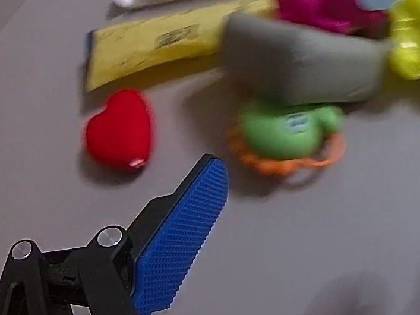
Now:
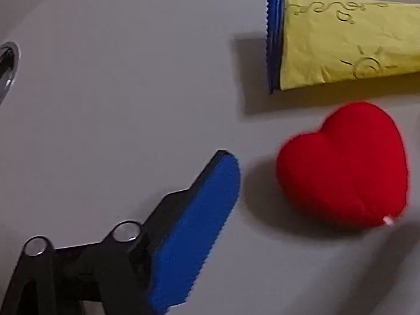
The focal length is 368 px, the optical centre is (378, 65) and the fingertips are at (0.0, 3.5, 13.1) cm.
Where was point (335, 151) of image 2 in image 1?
[107, 124]
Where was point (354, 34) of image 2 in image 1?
[121, 47]
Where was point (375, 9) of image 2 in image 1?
[137, 27]
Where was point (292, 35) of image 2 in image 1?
[94, 56]
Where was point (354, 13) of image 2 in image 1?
[123, 33]
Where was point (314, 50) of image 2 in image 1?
[101, 63]
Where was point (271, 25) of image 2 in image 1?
[85, 52]
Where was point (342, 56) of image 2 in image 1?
[114, 63]
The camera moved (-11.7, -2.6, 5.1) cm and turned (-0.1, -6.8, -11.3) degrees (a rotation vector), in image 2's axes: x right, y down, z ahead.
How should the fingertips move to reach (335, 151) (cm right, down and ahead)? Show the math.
Match in image 1: (107, 124)
Lens distortion: too large to triangulate
Estimated depth ≈ 12.3 cm
Right of the camera = (x - centre x) · depth / focal length = (335 - 378) · 12.3 / 368 = -1.4 cm
Down from the camera = (y - centre y) · depth / focal length = (151 - 65) · 12.3 / 368 = 2.9 cm
From the fingertips = (right, down, depth) - fingertips = (-1.4, 2.9, 12.3) - (0.0, 3.5, 13.1) = (-1.4, -0.6, -0.8) cm
If I closed now, would that point be between the fingertips? yes
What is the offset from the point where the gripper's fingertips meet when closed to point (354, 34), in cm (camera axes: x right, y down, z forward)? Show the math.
Match in image 1: (121, 47)
Lens distortion: too large to triangulate
Estimated depth ≈ 14.8 cm
Right of the camera = (x - centre x) · depth / focal length = (354 - 378) · 14.8 / 368 = -1.0 cm
Down from the camera = (y - centre y) · depth / focal length = (34 - 65) · 14.8 / 368 = -1.2 cm
From the fingertips = (right, down, depth) - fingertips = (-1.0, -1.2, 14.8) - (0.0, 3.5, 13.1) = (-1.0, -4.7, 1.7) cm
If I closed now, would that point be between the fingertips? no
